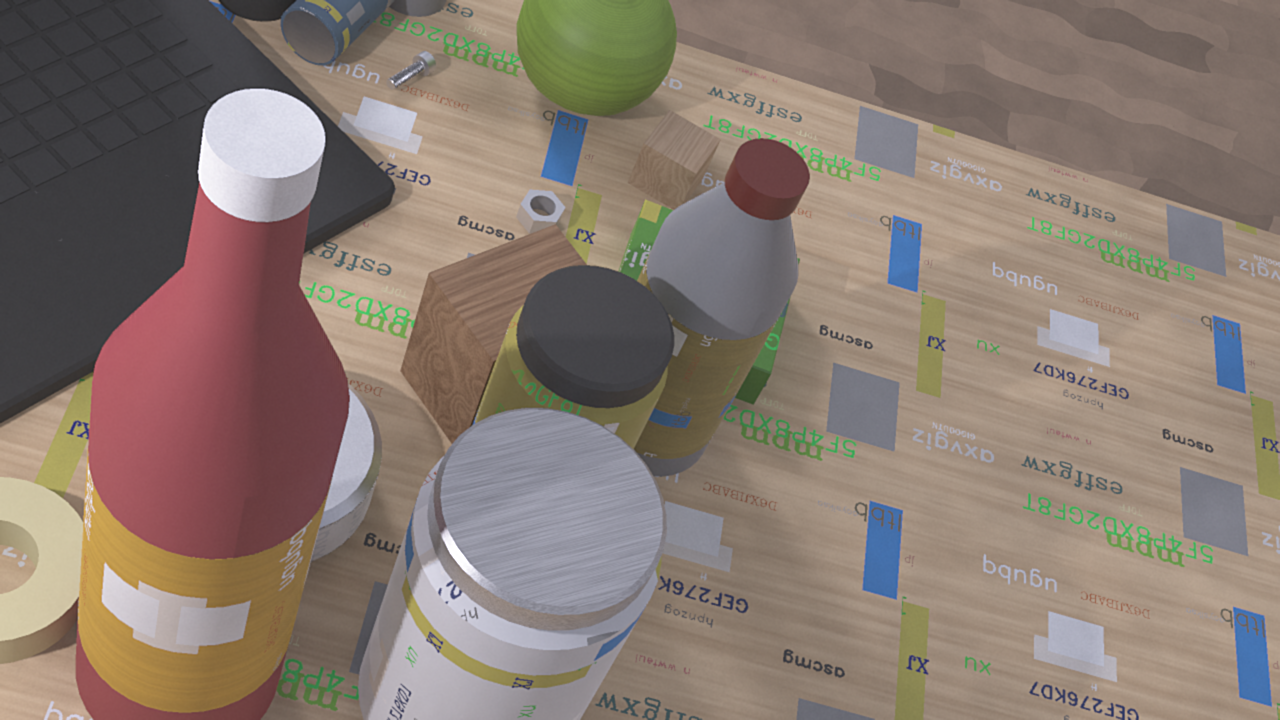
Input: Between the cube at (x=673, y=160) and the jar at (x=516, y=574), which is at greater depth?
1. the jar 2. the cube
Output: 2. the cube
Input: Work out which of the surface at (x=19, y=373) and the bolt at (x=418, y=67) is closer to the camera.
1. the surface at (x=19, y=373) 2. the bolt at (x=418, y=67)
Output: 1. the surface at (x=19, y=373)
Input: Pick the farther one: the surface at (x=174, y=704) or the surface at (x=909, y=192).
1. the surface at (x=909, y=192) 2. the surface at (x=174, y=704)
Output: 1. the surface at (x=909, y=192)
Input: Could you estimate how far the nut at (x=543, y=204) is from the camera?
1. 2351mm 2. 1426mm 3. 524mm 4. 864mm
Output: 4. 864mm
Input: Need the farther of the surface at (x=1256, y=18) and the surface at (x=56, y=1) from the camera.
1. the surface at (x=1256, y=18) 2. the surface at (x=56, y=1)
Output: 1. the surface at (x=1256, y=18)
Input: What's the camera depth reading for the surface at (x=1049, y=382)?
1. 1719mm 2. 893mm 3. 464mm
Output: 2. 893mm
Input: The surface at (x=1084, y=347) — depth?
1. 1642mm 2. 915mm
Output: 2. 915mm
